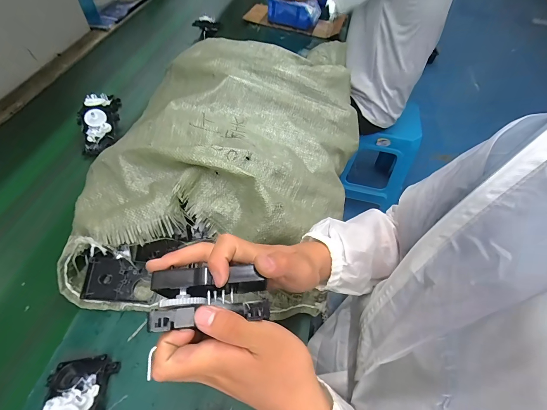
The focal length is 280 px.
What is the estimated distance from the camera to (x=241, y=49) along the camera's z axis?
2.115ft

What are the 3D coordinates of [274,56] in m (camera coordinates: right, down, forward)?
(0.003, -0.349, 0.661)

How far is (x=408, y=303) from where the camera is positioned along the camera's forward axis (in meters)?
0.298

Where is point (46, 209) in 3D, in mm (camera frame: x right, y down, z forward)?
(-429, 8, 531)

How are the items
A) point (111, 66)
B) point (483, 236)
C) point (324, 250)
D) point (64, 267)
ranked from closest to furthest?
point (483, 236), point (324, 250), point (64, 267), point (111, 66)

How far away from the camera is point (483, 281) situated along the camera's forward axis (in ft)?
0.713

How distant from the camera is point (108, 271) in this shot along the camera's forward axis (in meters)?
0.426

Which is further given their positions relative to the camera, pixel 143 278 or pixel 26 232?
pixel 26 232

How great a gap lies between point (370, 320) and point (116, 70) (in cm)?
91.1

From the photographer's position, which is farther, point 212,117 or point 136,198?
point 212,117

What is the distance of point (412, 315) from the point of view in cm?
28.4

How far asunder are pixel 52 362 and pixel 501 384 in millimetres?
488

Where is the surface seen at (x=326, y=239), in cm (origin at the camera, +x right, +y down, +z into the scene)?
(6.7, 4.4, 35.7)

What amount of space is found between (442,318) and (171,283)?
0.773 feet

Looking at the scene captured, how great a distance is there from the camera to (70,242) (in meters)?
0.386

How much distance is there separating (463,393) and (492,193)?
0.524 ft

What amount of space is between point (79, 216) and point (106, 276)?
0.101 m

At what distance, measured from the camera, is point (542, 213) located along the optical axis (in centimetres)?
20.4

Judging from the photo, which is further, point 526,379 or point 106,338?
point 106,338

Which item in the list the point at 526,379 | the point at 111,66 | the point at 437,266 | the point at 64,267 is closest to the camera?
the point at 526,379

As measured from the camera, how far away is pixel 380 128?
3.625ft

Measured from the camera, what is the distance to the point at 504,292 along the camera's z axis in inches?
7.97

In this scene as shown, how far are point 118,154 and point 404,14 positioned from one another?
0.812 meters
